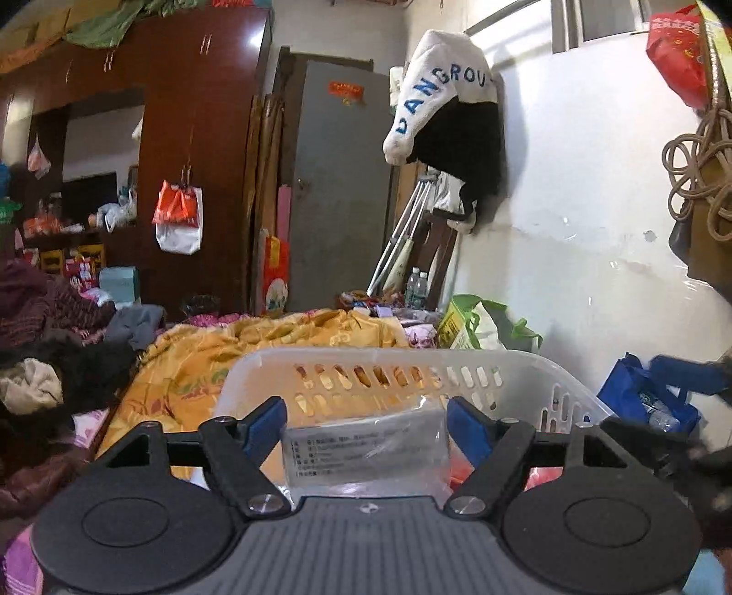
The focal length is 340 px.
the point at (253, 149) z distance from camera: 2057 millimeters
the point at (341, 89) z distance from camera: 2132 millimeters
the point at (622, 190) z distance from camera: 645 millimeters
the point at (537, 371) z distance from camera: 278 millimeters
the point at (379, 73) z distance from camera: 2150 millimeters
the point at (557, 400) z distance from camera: 258 millimeters
